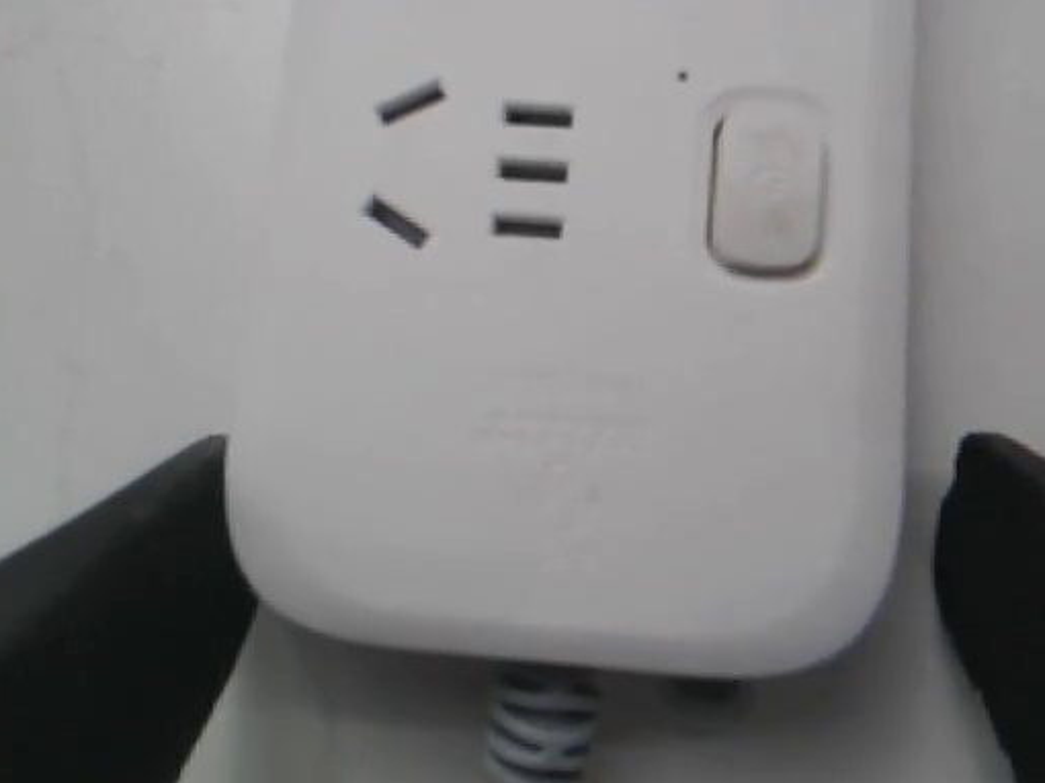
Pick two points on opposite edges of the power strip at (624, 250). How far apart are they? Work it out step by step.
True size: about 6.4 cm
Edge pixels: (268, 242), (905, 257)
Size in pixels = sqrt((905 - 268)^2 + (257 - 242)^2) = 637 px
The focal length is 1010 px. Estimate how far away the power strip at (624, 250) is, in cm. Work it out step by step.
Distance from the camera = focal length * true size / size in pixels = 1010 * 6.4 / 637 = 10.1 cm
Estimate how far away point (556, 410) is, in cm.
9.7
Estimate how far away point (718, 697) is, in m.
0.13
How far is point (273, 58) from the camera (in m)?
0.15
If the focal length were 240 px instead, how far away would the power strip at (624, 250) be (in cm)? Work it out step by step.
Distance from the camera = focal length * true size / size in pixels = 240 * 6.4 / 637 = 2.4 cm
